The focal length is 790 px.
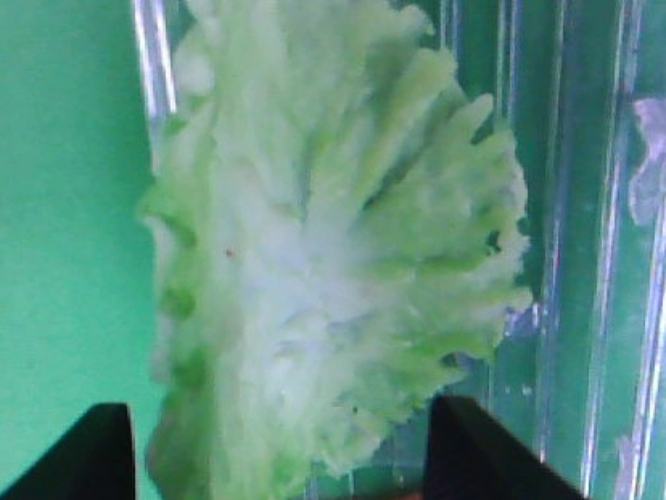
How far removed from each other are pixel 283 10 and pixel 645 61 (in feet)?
0.23

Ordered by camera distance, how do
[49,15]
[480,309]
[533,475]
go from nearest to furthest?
[533,475], [49,15], [480,309]

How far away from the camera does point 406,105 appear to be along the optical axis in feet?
0.52

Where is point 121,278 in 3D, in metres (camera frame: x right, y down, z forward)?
(-0.047, 0.006, 0.173)

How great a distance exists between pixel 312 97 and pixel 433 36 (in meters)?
0.03

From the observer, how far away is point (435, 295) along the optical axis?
17.3cm

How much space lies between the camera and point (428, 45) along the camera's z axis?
156mm

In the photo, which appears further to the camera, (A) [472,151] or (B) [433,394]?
(B) [433,394]

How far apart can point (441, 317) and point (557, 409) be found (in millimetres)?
38

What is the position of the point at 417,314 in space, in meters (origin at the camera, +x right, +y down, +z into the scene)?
(0.018, 0.014, 0.175)

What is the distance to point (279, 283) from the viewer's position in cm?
15.9

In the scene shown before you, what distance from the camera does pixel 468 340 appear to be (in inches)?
7.01

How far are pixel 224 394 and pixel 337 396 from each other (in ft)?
0.20

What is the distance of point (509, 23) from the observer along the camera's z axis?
0.509 ft

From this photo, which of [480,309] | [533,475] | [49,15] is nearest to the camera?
[533,475]

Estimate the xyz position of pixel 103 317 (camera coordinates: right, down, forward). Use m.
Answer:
(-0.052, 0.015, 0.176)

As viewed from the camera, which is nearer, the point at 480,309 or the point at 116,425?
the point at 116,425

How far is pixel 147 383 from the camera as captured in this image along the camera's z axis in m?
0.18

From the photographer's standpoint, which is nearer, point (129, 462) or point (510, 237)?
point (129, 462)

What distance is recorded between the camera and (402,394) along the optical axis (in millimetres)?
183

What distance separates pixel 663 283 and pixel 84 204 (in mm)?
125

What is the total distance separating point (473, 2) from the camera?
6.05 inches

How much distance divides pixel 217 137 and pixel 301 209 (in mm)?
36
